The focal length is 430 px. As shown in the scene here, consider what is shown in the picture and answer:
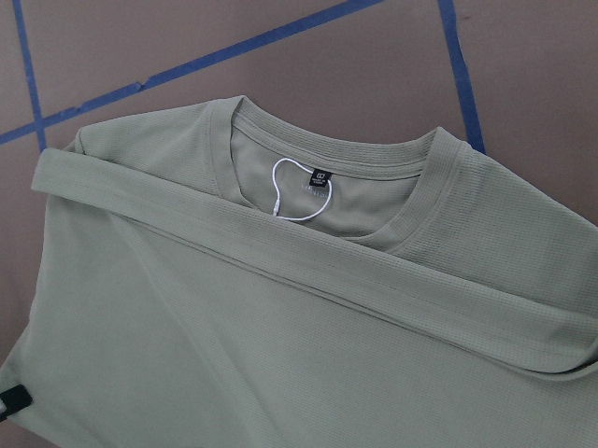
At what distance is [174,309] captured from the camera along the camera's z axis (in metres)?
0.383

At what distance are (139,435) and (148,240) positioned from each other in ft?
0.581

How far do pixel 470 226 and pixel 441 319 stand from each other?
7.0cm

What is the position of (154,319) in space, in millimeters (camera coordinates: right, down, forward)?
(-131, 88, 390)

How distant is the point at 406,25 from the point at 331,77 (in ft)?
0.216

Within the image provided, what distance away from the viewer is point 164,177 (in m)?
0.385

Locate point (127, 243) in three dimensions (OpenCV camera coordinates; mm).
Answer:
(-159, 19, 399)

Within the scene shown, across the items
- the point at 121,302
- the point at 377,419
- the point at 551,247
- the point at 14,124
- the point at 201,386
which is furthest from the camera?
the point at 14,124

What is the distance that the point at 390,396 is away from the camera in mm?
329

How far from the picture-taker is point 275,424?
349mm

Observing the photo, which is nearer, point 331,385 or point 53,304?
point 331,385

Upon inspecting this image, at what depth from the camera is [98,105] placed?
40.6 cm

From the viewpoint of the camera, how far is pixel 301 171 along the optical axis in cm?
34.6

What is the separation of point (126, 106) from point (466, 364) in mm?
358

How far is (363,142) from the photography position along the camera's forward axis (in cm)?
33.1

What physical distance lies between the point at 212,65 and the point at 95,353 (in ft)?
0.946

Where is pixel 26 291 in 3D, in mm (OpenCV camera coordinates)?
(-280, 71, 441)

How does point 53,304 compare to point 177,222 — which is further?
point 53,304

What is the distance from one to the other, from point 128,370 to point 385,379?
0.769 feet

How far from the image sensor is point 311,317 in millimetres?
346

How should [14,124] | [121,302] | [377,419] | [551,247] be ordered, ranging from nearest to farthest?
[551,247] < [377,419] < [121,302] < [14,124]

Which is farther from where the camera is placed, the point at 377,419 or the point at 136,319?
the point at 136,319

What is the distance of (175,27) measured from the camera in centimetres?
37.8
